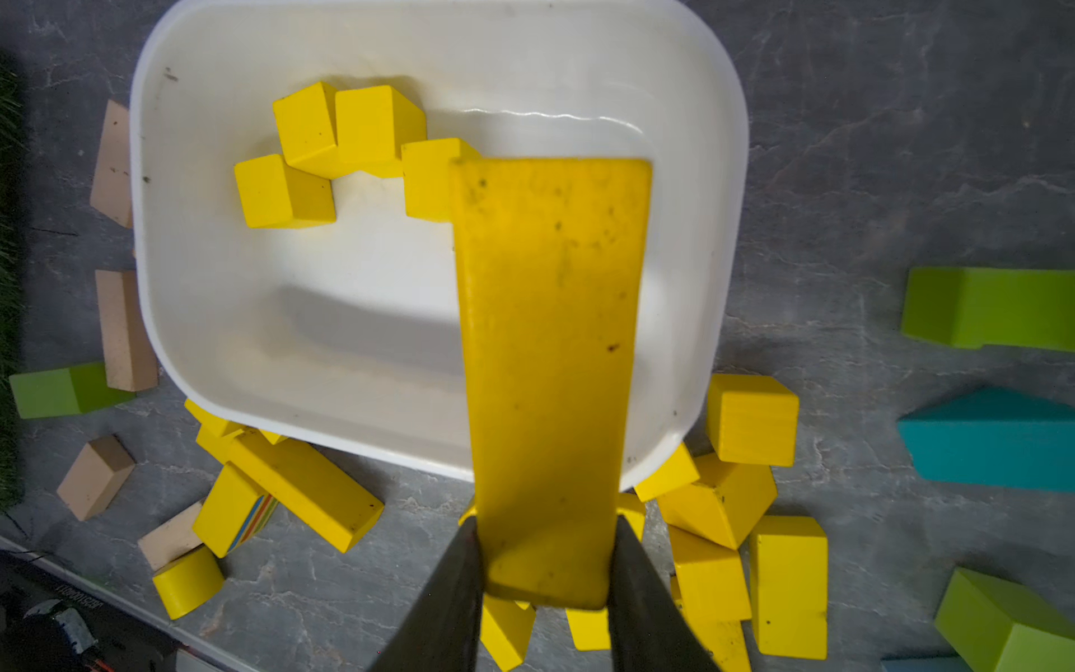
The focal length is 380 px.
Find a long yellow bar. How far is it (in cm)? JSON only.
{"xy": [550, 220], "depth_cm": 5.6}
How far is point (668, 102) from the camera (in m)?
0.150
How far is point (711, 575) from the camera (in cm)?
17.2
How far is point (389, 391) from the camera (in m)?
0.216
